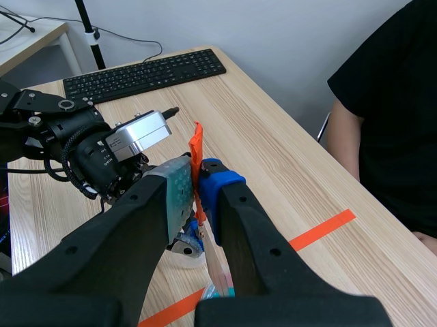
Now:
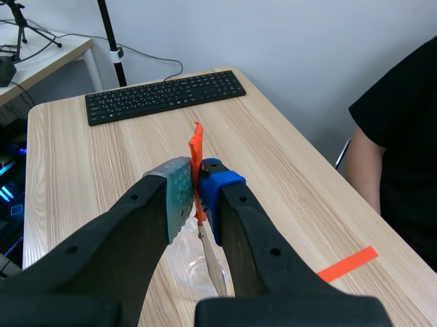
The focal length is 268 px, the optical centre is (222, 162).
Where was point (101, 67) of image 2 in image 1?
[78, 50]
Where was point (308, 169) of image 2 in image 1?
[289, 141]
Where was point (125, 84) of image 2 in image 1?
[103, 66]
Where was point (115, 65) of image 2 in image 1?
[91, 47]
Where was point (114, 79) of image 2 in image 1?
[92, 61]
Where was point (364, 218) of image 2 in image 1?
[343, 184]
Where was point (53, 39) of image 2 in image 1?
[25, 24]
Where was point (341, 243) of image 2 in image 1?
[321, 208]
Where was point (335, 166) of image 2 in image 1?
[317, 139]
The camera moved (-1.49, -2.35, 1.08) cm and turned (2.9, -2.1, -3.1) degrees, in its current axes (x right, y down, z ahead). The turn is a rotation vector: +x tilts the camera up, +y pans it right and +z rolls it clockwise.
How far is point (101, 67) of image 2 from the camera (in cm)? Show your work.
Same point in image 1: (78, 50)
Lens distortion: small
Corrected for the turn = (78, 50) rotated by (-2.9, 2.1, 3.1) degrees = (99, 60)
Shift in y = 60 − 67 = -7 px, too small to triangulate
Depth ≈ 105.6 cm
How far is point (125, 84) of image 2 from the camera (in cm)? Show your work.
Same point in image 1: (103, 66)
Lens distortion: small
Corrected for the turn = (103, 66) rotated by (-2.9, 2.1, 3.1) degrees = (121, 77)
Shift in y = 77 − 84 = -7 px, too small to triangulate
Depth ≈ 83.3 cm
